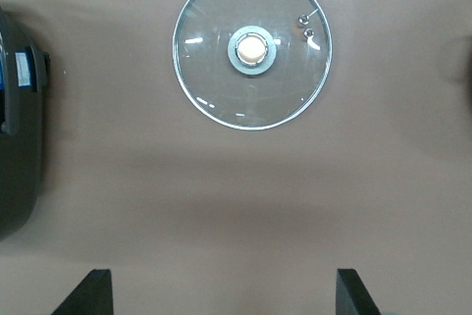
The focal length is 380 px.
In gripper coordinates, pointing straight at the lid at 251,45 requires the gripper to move up.
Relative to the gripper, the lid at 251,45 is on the right.
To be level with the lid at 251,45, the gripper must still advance 15 inches.
